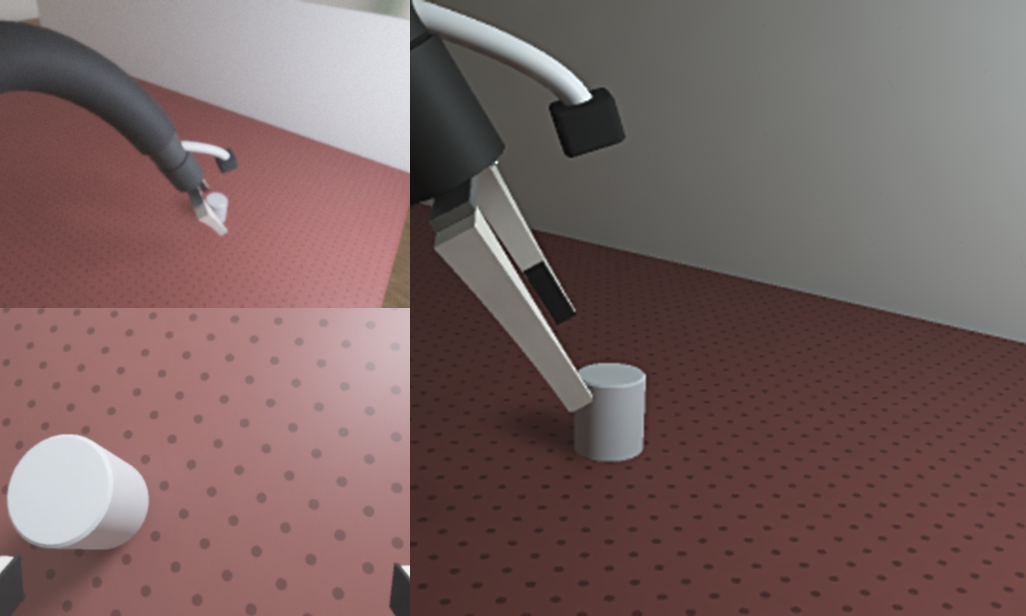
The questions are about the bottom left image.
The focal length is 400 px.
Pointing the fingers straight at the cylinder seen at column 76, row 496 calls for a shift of 5.4 cm to the left and 0.3 cm up.
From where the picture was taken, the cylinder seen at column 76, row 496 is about 16.4 cm away.
